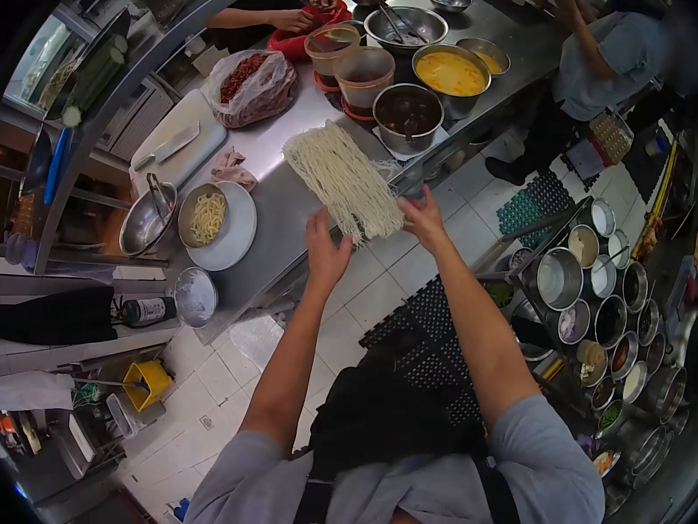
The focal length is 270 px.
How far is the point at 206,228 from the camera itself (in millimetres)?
605

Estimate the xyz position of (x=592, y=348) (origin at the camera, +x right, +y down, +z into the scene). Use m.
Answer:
(0.597, 0.211, 0.427)

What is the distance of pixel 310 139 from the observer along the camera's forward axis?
0.624m

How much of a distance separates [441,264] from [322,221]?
245mm

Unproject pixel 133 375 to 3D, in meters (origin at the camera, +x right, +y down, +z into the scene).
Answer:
(-1.518, 0.766, 1.276)

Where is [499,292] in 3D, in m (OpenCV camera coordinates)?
(0.702, 0.141, 1.101)

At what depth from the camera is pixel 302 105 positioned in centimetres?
66.5

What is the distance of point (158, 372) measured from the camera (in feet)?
4.813

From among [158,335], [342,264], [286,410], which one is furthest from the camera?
[158,335]

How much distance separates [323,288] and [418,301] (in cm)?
100.4

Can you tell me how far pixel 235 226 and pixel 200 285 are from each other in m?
0.219

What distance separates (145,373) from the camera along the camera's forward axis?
1.361 metres

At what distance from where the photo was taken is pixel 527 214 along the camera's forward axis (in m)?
1.265

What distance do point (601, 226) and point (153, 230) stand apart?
1351 millimetres

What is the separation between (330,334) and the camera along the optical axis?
144.8cm

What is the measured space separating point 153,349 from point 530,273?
221.8cm

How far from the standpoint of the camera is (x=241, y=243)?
595 mm

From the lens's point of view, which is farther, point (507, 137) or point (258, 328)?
point (507, 137)

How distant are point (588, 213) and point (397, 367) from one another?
1146 mm

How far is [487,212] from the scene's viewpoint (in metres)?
1.328

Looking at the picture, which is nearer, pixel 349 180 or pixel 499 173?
pixel 349 180

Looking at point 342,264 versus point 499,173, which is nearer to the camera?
point 342,264

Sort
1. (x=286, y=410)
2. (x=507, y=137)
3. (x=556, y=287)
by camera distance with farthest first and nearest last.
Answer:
(x=507, y=137) > (x=556, y=287) > (x=286, y=410)
